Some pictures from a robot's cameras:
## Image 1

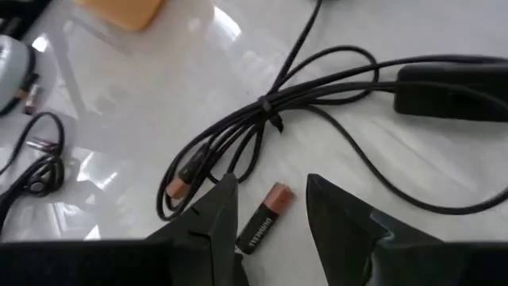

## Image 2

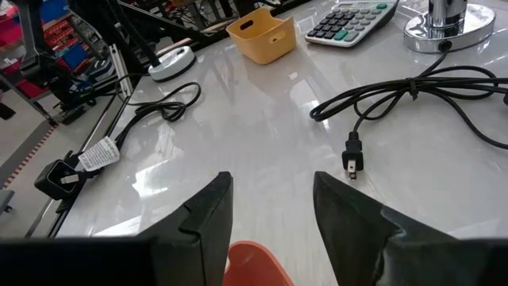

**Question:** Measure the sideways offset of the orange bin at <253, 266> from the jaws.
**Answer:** 11 millimetres to the left.

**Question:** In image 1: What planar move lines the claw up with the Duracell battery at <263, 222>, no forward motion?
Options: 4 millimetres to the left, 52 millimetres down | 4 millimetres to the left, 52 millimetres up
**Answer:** 4 millimetres to the left, 52 millimetres down

